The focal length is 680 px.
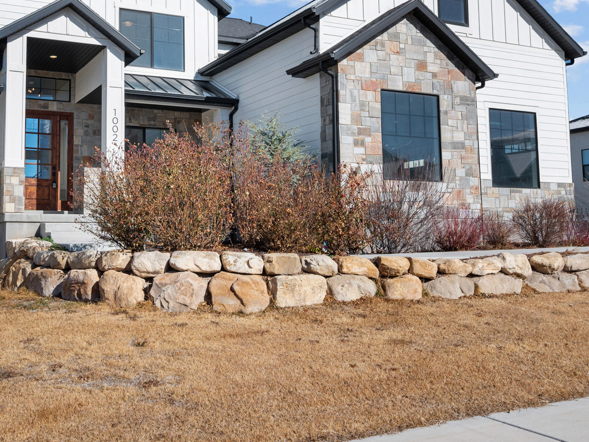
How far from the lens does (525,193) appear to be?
57.0ft

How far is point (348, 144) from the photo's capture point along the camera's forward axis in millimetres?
13683

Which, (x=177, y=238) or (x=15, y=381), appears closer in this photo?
(x=15, y=381)

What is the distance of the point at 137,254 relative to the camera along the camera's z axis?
8.47 m

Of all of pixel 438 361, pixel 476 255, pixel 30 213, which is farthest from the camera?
pixel 30 213

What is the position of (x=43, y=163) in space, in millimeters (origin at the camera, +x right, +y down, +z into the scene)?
(-6044, -1383, 15783)

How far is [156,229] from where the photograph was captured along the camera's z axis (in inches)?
360

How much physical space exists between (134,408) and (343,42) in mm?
10270

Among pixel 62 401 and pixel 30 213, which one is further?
pixel 30 213

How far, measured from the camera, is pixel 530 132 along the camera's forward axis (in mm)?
17929

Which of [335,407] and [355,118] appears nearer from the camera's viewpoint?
[335,407]

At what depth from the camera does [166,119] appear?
1730 centimetres

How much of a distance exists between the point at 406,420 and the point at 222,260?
410 cm

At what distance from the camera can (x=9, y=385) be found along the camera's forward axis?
5.41 metres

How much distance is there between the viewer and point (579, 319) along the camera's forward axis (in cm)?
855

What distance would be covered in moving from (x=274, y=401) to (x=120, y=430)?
122cm

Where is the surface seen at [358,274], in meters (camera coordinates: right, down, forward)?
(0.81, 0.69, 9.14)

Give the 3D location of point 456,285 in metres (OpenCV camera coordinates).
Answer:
(2.14, 0.84, 9.56)

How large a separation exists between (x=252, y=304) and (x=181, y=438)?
13.1 feet

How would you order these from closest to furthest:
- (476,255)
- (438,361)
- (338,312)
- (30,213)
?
1. (438,361)
2. (338,312)
3. (476,255)
4. (30,213)

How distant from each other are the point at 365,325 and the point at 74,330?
127 inches

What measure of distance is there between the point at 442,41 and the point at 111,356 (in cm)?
1134

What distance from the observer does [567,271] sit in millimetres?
10590
